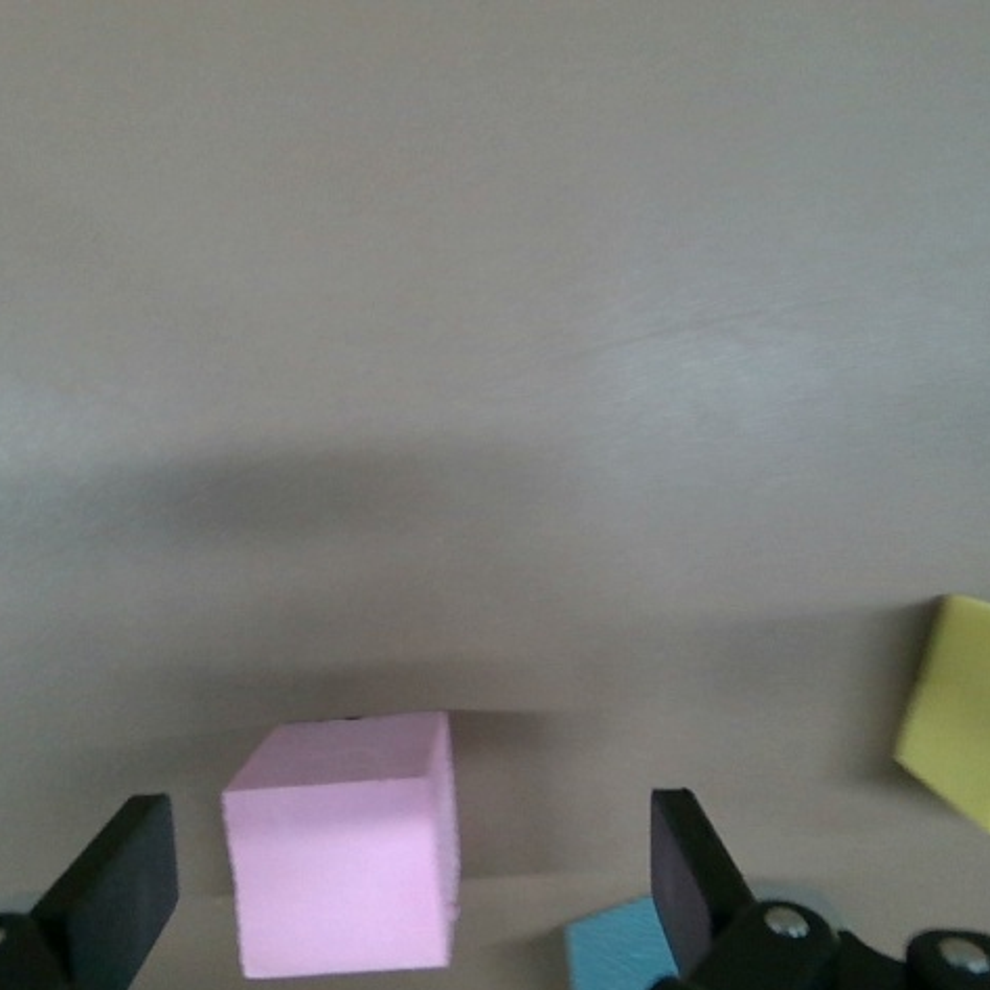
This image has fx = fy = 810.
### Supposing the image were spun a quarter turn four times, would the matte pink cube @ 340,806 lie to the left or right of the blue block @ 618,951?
left

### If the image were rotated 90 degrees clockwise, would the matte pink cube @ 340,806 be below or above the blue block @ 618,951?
above

